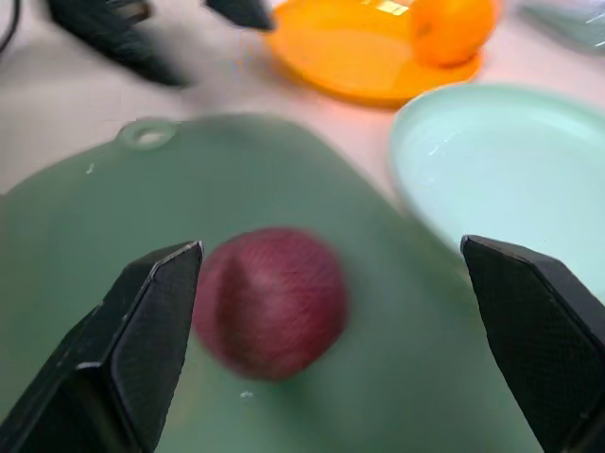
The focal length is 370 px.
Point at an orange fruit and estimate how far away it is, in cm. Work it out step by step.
Location: (450, 28)
Opposite edges: (411, 33), (491, 33)
Span in pixels = 491 − 411 = 80 px
True span ≈ 6.7 cm
Distance from the camera = focal length × true span / span in pixels = 370 × 6.7 / 80 = 31.0 cm
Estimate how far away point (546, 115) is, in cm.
29.0
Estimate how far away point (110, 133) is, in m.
0.253
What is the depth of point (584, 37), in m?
0.407
